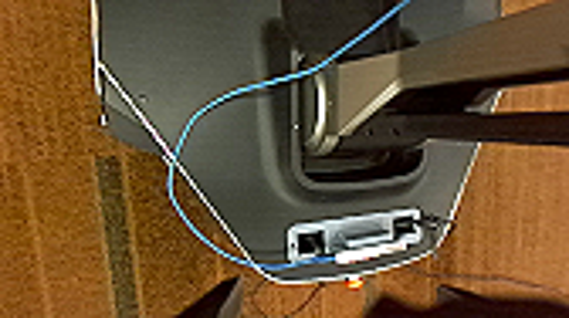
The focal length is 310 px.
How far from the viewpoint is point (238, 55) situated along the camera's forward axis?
380mm

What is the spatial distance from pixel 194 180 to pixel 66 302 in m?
0.508

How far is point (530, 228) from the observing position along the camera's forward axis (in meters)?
1.029

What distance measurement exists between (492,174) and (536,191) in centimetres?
20.7

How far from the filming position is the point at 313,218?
40.9 cm

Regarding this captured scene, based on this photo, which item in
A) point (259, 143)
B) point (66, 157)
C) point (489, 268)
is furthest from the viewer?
point (489, 268)

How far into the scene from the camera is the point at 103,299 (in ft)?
2.120

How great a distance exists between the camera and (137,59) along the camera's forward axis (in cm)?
35.2

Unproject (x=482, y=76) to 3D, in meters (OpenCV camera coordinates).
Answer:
(0.123, -0.052, 0.190)

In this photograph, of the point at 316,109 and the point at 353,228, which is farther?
the point at 353,228

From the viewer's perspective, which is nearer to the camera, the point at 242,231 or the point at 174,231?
the point at 242,231

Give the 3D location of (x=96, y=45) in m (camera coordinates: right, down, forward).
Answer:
(-0.208, -0.126, 0.341)

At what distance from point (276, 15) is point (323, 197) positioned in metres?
0.246

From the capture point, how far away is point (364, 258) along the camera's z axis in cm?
40.2

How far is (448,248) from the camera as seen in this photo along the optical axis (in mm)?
944

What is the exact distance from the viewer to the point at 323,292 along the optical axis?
830 millimetres

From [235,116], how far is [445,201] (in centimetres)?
35.6

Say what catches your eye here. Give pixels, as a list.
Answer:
- blue cable (174, 177)
